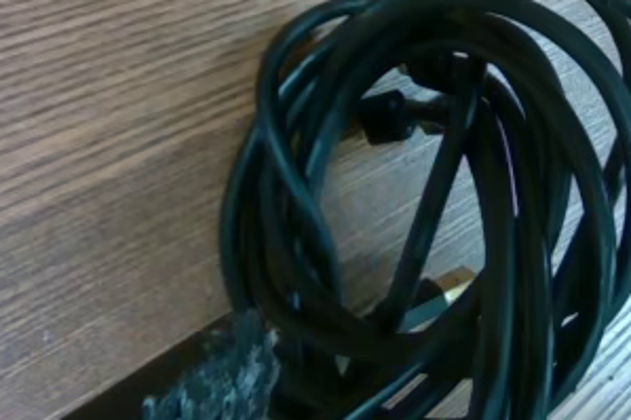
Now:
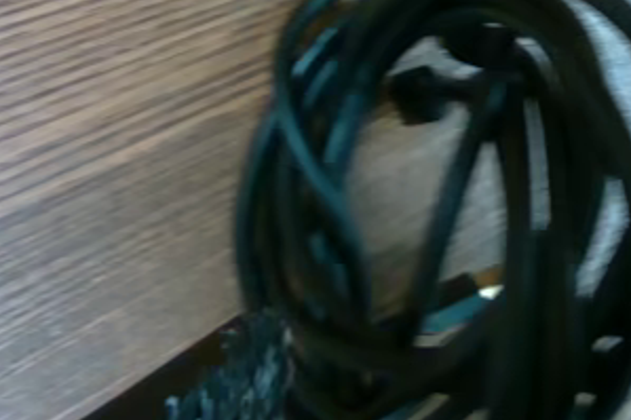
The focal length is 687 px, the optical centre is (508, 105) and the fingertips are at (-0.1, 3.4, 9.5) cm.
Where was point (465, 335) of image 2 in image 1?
[446, 320]
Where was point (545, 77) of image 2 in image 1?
[512, 96]
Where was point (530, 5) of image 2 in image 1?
[496, 37]
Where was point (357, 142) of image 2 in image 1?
[329, 159]
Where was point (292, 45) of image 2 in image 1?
[276, 69]
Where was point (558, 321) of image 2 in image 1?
[530, 301]
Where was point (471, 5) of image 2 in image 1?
[443, 37]
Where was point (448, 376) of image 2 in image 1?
[431, 356]
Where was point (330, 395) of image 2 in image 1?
[315, 385]
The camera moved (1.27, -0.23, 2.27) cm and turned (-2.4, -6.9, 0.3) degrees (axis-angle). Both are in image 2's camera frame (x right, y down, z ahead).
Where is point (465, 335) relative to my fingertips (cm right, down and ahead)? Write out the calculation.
Same point in image 1: (446, 320)
Lens distortion: small
With the camera's turn undone = (446, 320) rotated by (2.4, 6.9, -0.3) degrees = (530, 288)
Parallax in x = 530 − 465 = 65 px
Pixels from centre = 530 − 508 = 22 px
Depth = (focal length × move right − pixels from centre × move ahead) / parallax = (687 × 1.27 − 22 × 2.27) / 65 = (872.49 − 49.94) / 65 = 822.55 / 65 = 12.7 cm
Right of the camera = (x − centre x) × depth / focal length = (465 − 508) × 12.7 / 687 = -0.8 cm
Down from the camera = (y − centre y) × depth / focal length = (335 − 105) × 12.7 / 687 = 4.3 cm
Offset = (right, down, depth) − fingertips = (-0.8, 4.3, 12.7) − (-0.1, 3.4, 9.5) = (-0.7, 0.9, 3.2) cm
Between the fingers? no
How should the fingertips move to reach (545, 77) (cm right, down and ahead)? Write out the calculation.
Same point in image 1: (512, 96)
Lens distortion: small
With the camera's turn undone = (512, 96) rotated by (2.4, 6.9, -0.3) degrees = (595, 67)
Parallax in x = 595 − 545 = 50 px
Pixels from centre = 595 − 508 = 87 px
Depth = (focal length × move right − pixels from centre × move ahead) / parallax = (687 × 1.27 − 87 × 2.27) / 50 = (872.49 − 197.49) / 50 = 675 / 50 = 13.5 cm
Right of the camera = (x − centre x) × depth / focal length = (545 − 508) × 13.5 / 687 = 0.7 cm
Down from the camera = (y − centre y) × depth / focal length = (77 − 105) × 13.5 / 687 = -0.6 cm
Offset = (right, down, depth) − fingertips = (0.7, -0.6, 13.5) − (-0.1, 3.4, 9.5) = (0.8, -4.0, 4.0) cm
Between the fingers? no
